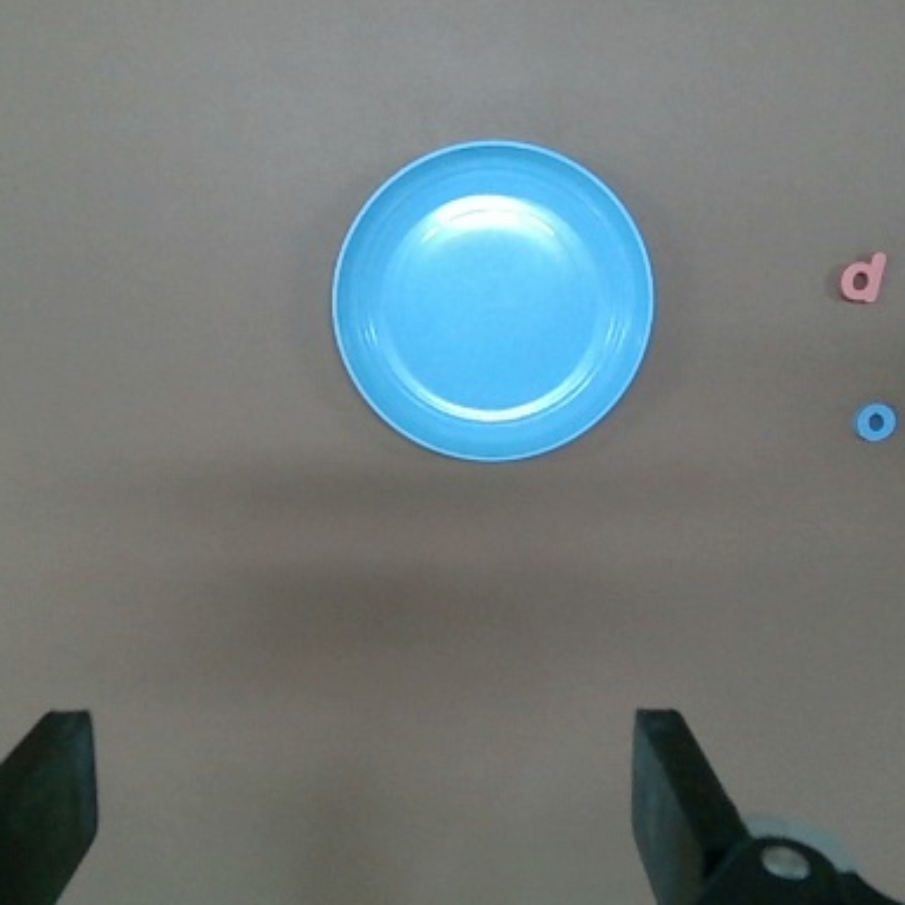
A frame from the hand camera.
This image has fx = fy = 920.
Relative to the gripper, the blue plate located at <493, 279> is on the right.
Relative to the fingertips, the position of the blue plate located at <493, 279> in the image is higher.
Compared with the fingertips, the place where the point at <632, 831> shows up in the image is lower.
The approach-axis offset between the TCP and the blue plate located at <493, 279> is 0.424 meters.
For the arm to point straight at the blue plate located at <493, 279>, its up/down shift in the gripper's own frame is 0.092 meters up.
